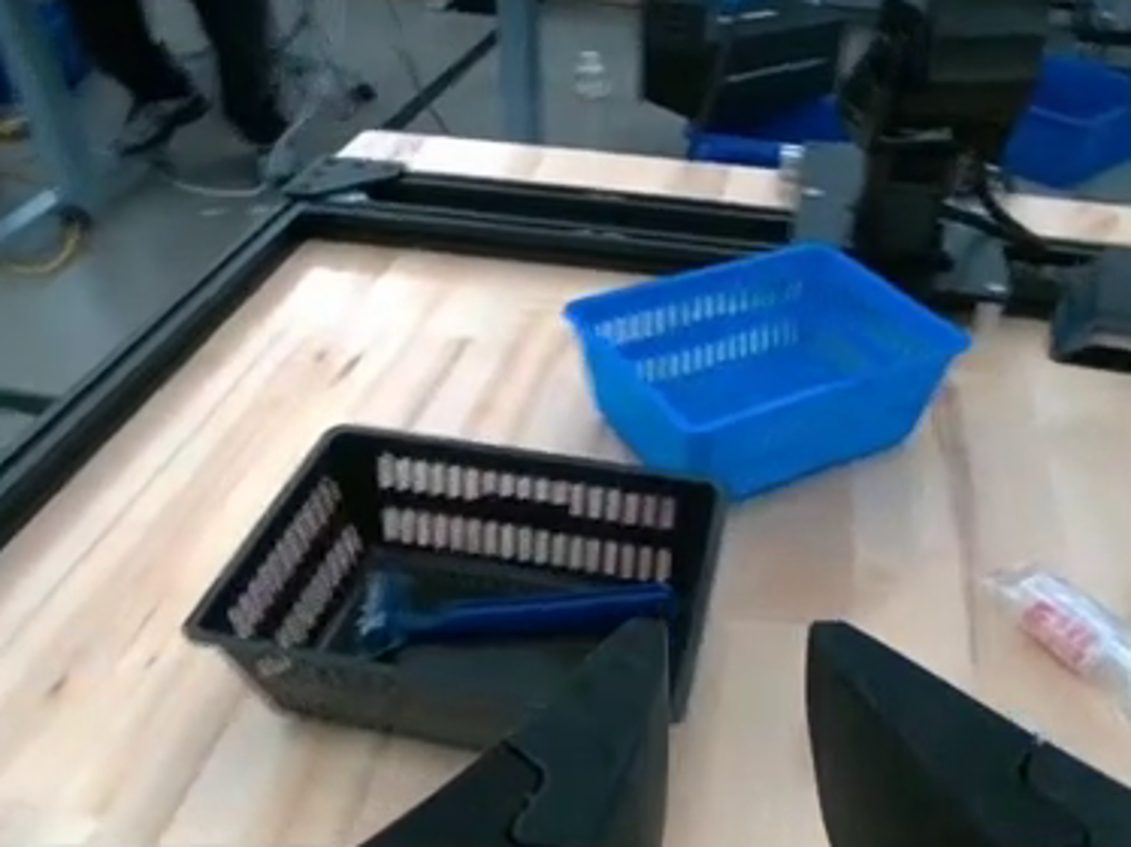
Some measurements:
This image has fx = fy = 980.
Say whether the blue bin @ (1078, 134) appears up or down from the black bin @ (473, 518) in the image.
Answer: up
With the blue basket @ (769, 361) as the fixed target, is the black bin @ (473, 518) moved down or up in the image?
Answer: up
Which direction, right or left, would a robot push the blue bin @ (1078, 134) to get it to the blue basket @ (769, 361)?
Answer: left
Relative to the blue bin @ (1078, 134), tell me if the black bin @ (473, 518) is right or left in the image.
Answer: left
Which is it for the blue basket @ (769, 361) to reach the blue bin @ (1078, 134): farther from the camera, or closer to it?
Answer: farther
Relative to where the blue bin @ (1078, 134) is, is the black bin @ (473, 518) farther from the lens or closer to it?
Answer: closer
Is the width of the blue basket @ (769, 361) under 10 inches? Answer yes or no.
Answer: yes
